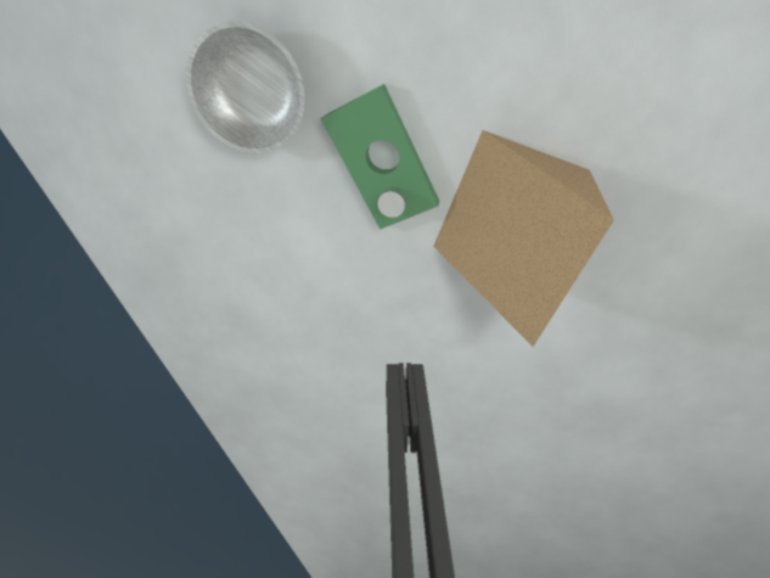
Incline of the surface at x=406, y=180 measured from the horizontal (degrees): 0
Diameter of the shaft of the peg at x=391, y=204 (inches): 0.7
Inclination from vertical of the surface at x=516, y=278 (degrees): 43
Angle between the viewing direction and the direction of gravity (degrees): 33
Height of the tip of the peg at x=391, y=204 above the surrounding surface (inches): 0.4
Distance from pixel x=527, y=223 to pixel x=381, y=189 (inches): 3.9
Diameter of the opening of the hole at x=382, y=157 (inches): 0.9
